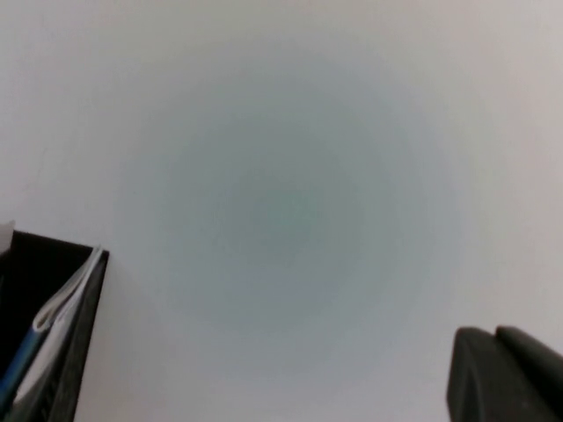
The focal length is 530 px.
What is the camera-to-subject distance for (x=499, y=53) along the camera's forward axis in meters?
0.34

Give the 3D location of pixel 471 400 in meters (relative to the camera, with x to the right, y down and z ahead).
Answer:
(0.036, 0.033, 0.097)

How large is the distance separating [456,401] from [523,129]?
0.928ft

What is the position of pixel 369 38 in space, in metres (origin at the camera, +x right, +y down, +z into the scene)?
(0.061, -0.115, 0.342)

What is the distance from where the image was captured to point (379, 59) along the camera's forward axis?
0.34 metres

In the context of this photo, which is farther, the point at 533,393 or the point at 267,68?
the point at 267,68

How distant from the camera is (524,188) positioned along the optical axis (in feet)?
1.14

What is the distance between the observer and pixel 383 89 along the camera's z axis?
0.34m

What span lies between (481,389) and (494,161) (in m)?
0.29

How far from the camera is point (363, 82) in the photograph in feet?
1.13

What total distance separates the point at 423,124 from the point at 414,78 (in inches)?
1.18

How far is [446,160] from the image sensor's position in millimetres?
348

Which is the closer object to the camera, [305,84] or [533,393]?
[533,393]

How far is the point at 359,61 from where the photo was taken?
34.3 centimetres

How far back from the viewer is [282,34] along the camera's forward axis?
341 millimetres

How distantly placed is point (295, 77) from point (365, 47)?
0.05 meters

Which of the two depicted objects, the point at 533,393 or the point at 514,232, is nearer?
the point at 533,393

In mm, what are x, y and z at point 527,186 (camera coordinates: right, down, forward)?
(164, -20, 347)

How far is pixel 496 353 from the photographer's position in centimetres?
9.8

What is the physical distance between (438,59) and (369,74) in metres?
0.04

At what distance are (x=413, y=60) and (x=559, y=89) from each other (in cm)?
9.4
